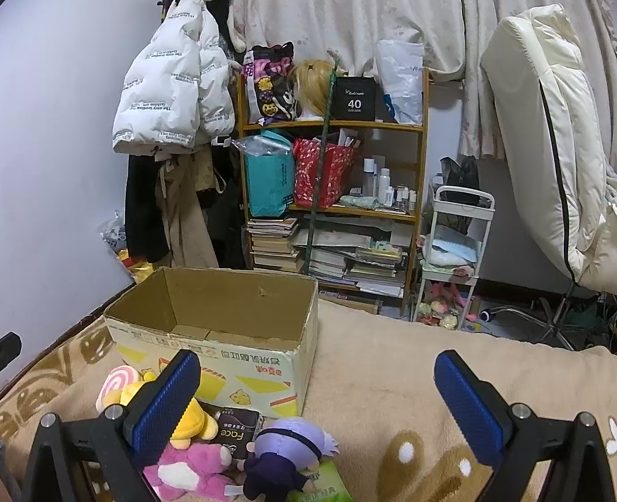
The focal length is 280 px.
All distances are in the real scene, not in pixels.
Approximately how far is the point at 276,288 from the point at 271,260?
2.651 feet

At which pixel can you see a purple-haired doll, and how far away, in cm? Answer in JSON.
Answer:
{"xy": [283, 455], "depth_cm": 19.5}

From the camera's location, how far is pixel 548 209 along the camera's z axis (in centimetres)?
50.9

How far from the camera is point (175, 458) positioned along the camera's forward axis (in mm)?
182

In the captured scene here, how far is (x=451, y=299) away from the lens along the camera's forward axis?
1.04 m

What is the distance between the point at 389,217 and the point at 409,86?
48.6cm

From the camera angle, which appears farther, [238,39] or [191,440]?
[238,39]

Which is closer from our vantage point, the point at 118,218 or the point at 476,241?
the point at 476,241

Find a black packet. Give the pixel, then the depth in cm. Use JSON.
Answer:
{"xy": [238, 430], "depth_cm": 23.6}

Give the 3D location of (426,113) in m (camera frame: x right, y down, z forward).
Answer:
(0.385, -0.464, 0.782)

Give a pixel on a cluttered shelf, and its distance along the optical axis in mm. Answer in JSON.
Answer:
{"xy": [332, 189], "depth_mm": 1002}

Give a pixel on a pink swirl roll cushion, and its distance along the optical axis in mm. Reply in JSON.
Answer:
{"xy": [115, 378], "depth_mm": 245}

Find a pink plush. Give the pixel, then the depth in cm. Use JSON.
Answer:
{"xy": [188, 468], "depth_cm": 17.8}

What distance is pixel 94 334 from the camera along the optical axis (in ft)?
1.25

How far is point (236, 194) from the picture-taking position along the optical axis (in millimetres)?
1215

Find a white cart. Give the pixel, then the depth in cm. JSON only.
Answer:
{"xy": [453, 251], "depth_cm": 82.6}

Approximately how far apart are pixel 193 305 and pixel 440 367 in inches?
15.29

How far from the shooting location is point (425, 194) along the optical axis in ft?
3.36

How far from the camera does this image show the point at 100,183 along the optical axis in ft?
3.18

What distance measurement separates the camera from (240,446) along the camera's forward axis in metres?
0.22

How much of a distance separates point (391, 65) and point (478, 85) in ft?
1.19

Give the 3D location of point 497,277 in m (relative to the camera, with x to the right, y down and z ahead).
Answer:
(0.935, 0.113, 1.139)

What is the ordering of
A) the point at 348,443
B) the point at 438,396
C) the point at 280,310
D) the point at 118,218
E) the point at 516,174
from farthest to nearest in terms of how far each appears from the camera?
the point at 118,218
the point at 516,174
the point at 280,310
the point at 438,396
the point at 348,443
